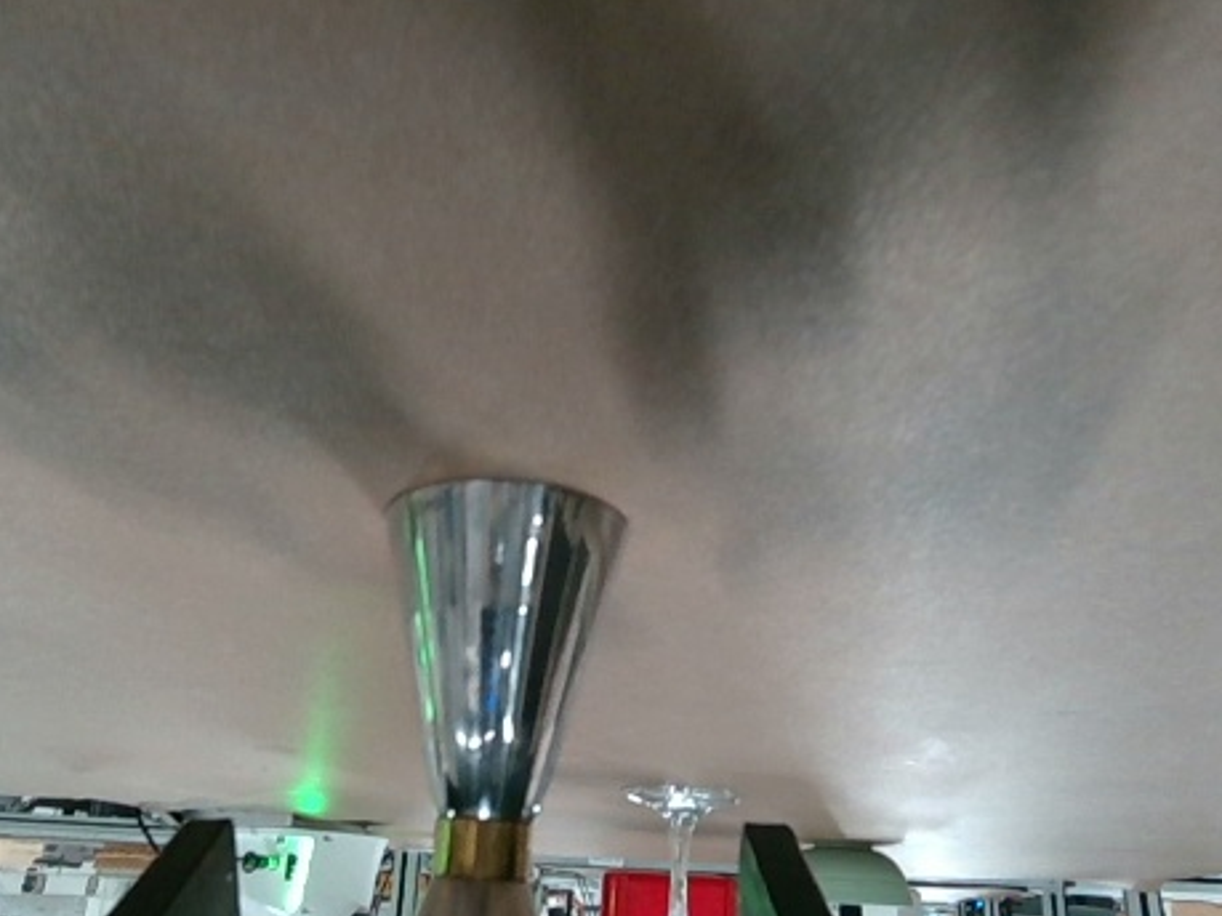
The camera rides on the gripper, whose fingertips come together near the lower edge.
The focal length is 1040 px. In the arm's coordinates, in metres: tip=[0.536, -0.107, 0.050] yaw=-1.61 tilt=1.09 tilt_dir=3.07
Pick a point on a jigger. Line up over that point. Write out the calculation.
Jigger: at (504, 632)
Where the gripper would land: (505, 549)
Offset right in the image ≈ 0.002 m
Offset up in the image ≈ 0.021 m, ignoring height (the point only appears below the landing spot because of the viewpoint)
Image right, in the arm's axes = (cos(yaw), sin(yaw)) = (cos(-1.61), sin(-1.61)) = (-0.039, -0.999)
Image up, in the arm's axes = (-sin(yaw), cos(yaw)) = (0.999, -0.039)
Move = offset right × image right + offset up × image up = 0.002 × (-0.039, -0.999) + 0.021 × (0.999, -0.039) = (0.021, -0.003) m
Goal = tip + move = (0.536, -0.107) + (0.021, -0.003) = (0.557, -0.110) m
Length of the move = √(0.021² + (-0.003)²) = 0.021 m
Lined up before the move (within 0.02 m)? 0.021 ≥ 0.02, so no
